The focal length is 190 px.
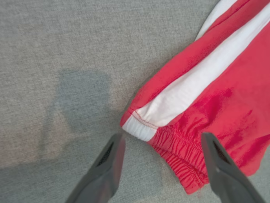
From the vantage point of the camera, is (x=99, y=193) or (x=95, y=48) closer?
(x=99, y=193)

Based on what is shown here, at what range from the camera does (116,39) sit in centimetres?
17.4

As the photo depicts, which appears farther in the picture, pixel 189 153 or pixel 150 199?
pixel 150 199

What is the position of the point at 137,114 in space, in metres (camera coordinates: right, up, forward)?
(0.002, -0.010, 0.147)

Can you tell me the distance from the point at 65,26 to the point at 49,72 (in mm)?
39

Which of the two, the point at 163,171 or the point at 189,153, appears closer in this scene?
the point at 189,153

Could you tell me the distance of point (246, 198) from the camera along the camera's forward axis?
59 millimetres

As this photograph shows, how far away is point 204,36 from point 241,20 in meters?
0.047

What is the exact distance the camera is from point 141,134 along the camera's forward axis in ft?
0.483

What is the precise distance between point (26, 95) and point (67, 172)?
6.8 centimetres

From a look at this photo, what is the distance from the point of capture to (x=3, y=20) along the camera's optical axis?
0.520 ft

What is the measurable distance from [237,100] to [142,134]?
4.08 inches

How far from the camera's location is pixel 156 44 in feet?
0.596

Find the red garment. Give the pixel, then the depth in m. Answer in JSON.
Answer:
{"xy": [250, 75], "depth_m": 0.185}

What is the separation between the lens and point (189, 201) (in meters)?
0.192

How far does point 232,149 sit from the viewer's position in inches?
6.75

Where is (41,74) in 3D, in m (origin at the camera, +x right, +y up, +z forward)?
(-0.071, 0.021, 0.162)

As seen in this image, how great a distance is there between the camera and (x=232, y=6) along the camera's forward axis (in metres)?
0.192
